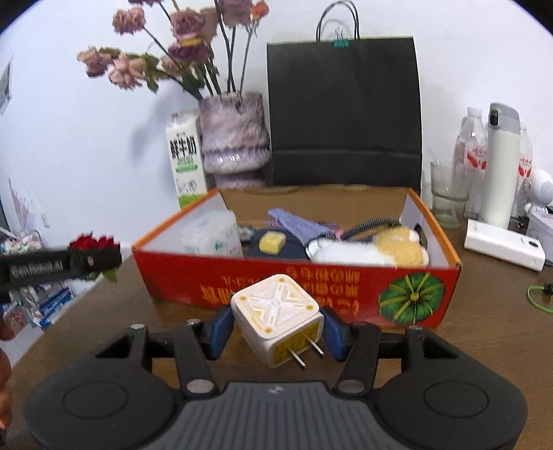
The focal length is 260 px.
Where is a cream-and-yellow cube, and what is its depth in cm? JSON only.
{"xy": [277, 316], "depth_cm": 11.8}
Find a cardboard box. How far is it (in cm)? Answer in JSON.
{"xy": [206, 281], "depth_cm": 24.4}
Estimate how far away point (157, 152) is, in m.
0.618
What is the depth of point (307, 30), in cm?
37.9
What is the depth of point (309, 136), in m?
0.399
